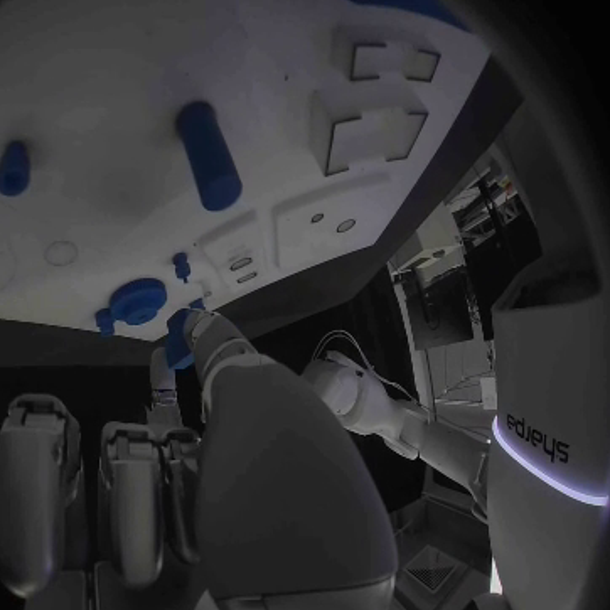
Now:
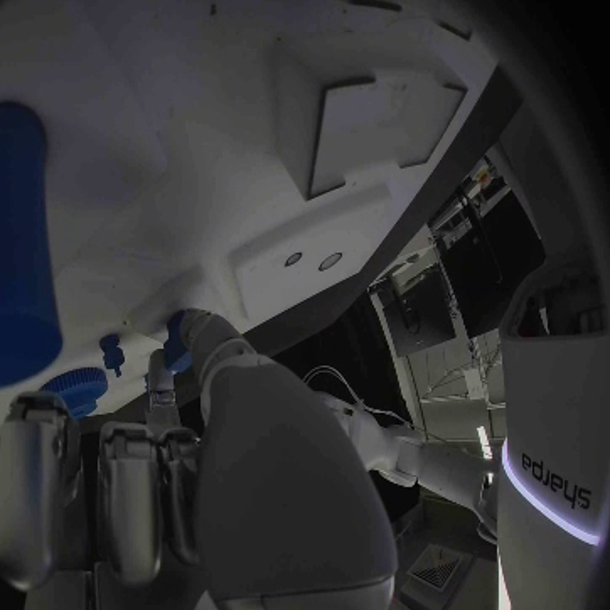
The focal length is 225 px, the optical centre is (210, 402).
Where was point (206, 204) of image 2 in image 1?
[265, 170]
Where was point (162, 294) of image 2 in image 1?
[225, 226]
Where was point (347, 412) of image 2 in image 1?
[358, 373]
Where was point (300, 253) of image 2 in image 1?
[322, 214]
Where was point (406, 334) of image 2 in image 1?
[426, 328]
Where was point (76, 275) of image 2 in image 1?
[181, 197]
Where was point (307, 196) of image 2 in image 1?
[325, 173]
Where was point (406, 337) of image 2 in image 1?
[426, 332]
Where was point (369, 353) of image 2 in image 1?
[388, 339]
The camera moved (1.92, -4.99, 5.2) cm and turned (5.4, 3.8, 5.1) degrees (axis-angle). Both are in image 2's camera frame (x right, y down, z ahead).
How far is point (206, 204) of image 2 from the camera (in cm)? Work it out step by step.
In image 1: (265, 170)
Lens distortion: too large to triangulate
Estimated depth ≈ 7.9 cm
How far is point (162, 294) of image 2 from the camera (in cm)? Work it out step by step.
In image 1: (225, 226)
Lens distortion: too large to triangulate
Estimated depth ≈ 12.2 cm
